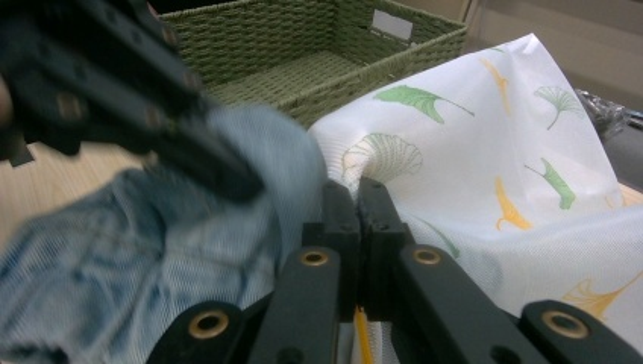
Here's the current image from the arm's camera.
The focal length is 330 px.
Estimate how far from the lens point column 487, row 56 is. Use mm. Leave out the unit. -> 229
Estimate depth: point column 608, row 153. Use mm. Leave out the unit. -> 1689
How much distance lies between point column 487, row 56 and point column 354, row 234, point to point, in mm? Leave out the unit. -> 211
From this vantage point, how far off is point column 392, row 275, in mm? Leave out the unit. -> 77
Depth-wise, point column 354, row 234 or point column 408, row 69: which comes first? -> point column 354, row 234
